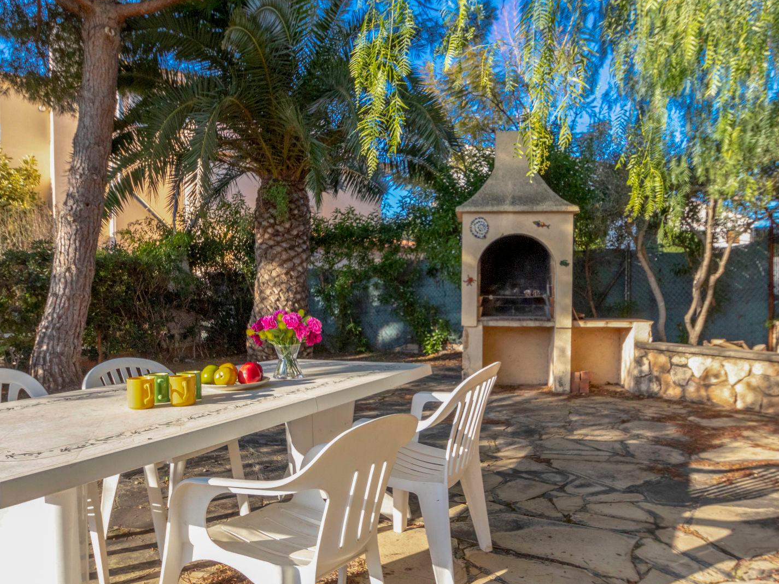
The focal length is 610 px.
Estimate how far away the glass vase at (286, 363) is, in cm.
338.5
